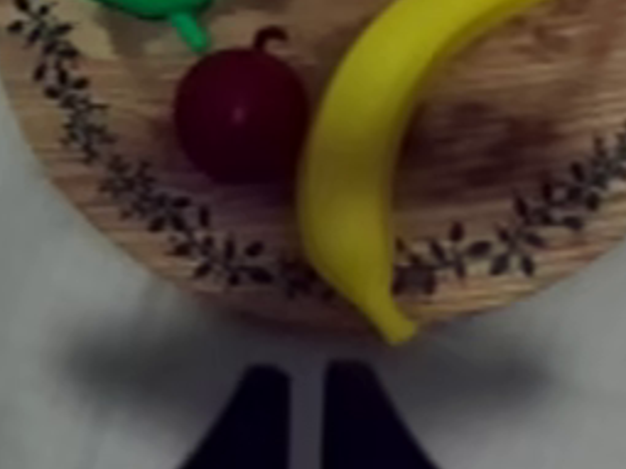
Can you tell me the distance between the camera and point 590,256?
0.332 meters

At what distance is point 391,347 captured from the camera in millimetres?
352

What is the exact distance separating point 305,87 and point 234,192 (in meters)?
0.050

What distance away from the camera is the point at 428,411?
350 millimetres

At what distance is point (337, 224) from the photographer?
316mm

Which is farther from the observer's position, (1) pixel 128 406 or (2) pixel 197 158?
(1) pixel 128 406

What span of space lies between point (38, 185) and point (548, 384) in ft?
0.697

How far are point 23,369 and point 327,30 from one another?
17.9 cm

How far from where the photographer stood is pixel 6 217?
37.1cm

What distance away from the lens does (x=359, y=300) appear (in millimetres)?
321

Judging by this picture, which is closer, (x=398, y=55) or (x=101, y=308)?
(x=398, y=55)

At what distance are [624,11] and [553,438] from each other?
0.163 metres

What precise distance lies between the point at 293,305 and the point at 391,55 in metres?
0.095

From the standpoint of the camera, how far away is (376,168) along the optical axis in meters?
0.317

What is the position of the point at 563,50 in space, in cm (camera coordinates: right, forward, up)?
(9.4, 34.6, 6.9)

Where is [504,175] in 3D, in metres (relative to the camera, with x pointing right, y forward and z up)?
(0.069, 0.342, 0.021)

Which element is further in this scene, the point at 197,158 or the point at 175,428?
the point at 175,428

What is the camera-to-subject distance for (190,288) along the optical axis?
347 millimetres

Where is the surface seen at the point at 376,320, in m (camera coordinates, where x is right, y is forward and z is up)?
(0.022, 0.323, -0.029)

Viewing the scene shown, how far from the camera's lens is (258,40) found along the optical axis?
354 millimetres

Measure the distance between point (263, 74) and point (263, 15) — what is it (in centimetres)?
5.1
